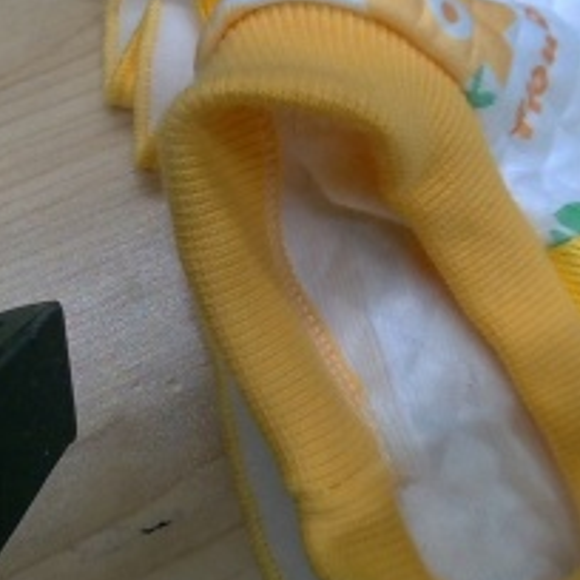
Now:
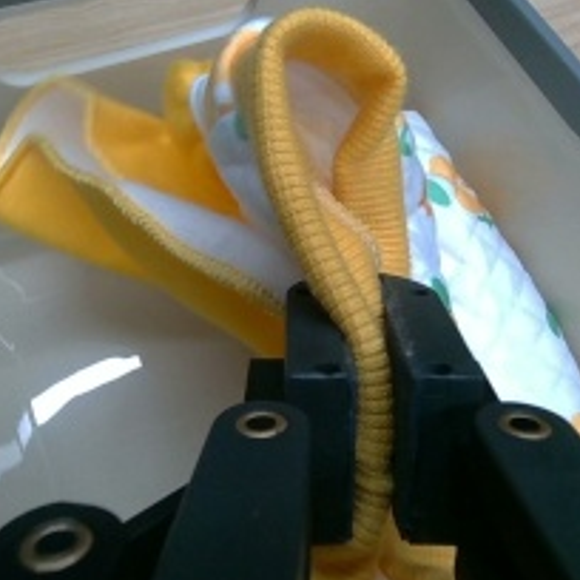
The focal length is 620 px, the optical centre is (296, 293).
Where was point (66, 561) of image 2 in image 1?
on the gripper
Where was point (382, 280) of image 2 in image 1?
moved
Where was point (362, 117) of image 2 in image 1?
moved
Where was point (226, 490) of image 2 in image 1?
on the gripper
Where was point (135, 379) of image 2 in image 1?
out of view
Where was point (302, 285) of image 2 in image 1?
moved
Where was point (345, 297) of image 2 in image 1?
moved
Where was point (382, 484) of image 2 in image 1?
moved
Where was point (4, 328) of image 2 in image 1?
out of view
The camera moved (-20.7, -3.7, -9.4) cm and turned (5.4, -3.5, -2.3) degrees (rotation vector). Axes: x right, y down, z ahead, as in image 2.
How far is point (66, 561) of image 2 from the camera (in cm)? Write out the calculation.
Same point in image 1: it moves with the camera, so can't triangulate
Depth by eye ≈ 5.6 cm
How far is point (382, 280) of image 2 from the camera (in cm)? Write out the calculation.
Same point in image 1: it moved, so can't triangulate
Depth by eye ≈ 11.0 cm
